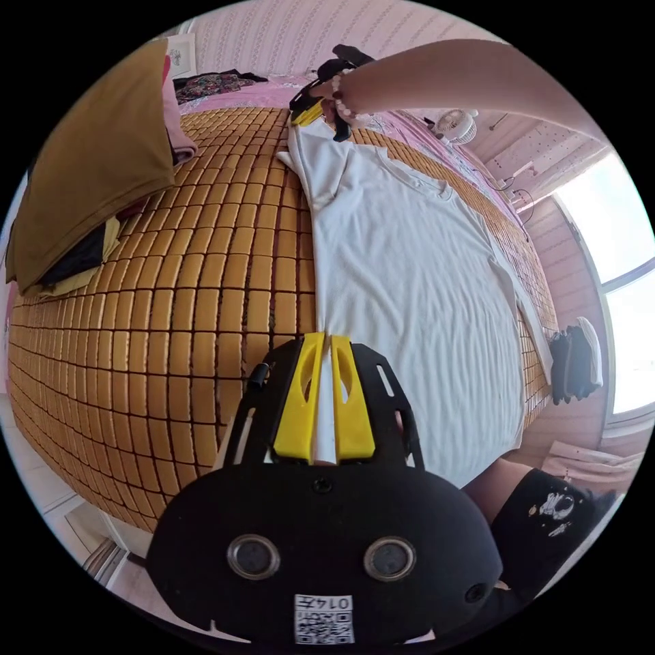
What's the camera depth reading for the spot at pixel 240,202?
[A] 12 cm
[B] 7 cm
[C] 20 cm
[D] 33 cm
[C]
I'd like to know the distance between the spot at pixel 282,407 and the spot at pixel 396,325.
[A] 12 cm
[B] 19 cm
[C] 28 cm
[B]
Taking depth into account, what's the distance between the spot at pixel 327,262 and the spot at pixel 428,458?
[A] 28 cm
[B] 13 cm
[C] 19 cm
[A]
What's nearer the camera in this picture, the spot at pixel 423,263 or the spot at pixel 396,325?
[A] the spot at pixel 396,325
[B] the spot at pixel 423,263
[A]
